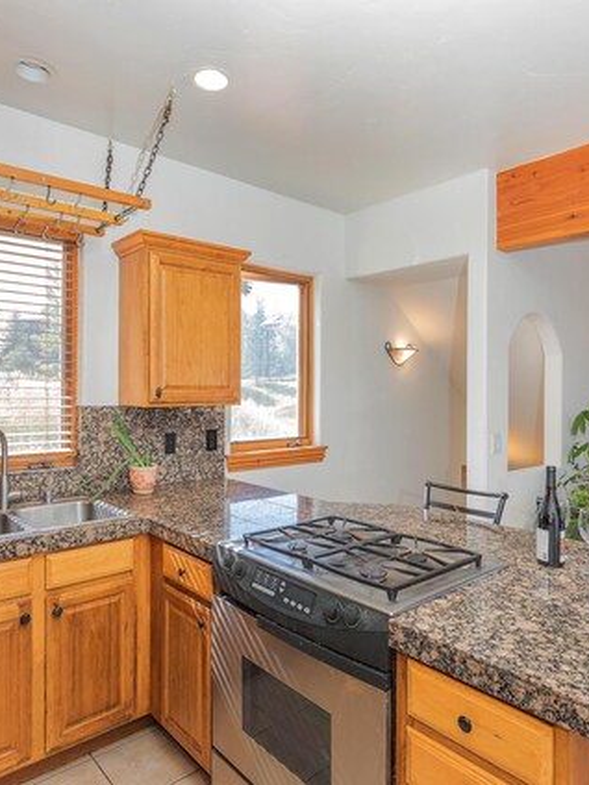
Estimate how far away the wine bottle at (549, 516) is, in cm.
166.2
